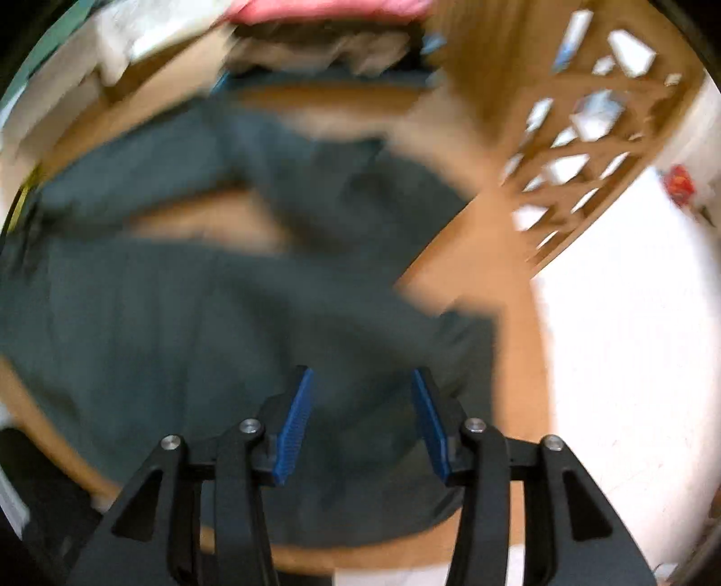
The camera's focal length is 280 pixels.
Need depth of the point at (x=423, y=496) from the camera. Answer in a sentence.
The range from the camera to the point at (x=423, y=496) is 11.2 centimeters.

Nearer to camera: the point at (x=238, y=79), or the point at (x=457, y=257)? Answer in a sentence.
Of the point at (x=238, y=79) and the point at (x=457, y=257), the one in front from the camera's view is the point at (x=457, y=257).

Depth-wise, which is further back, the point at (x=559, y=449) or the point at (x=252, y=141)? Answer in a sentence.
Comparing how far the point at (x=559, y=449) and the point at (x=252, y=141) are from the camera, the farther is the point at (x=252, y=141).

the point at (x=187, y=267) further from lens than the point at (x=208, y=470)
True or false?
true

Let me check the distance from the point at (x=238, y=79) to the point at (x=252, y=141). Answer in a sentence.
The direct distance between the point at (x=238, y=79) and the point at (x=252, y=141) works out to 18.2 centimeters.

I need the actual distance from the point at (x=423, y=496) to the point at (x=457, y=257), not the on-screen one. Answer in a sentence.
Measured point to point, the point at (x=423, y=496) and the point at (x=457, y=257) are 13.8 centimeters apart.

